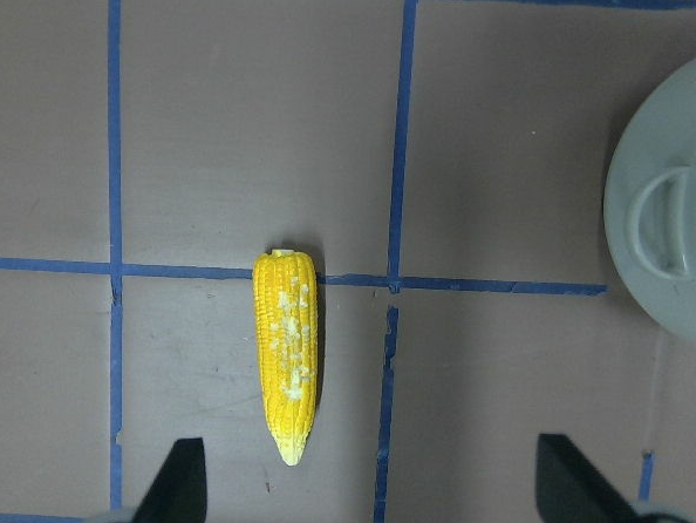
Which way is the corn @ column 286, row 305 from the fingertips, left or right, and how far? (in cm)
left: 4.4 centimeters
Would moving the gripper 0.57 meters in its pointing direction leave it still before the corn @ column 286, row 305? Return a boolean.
false
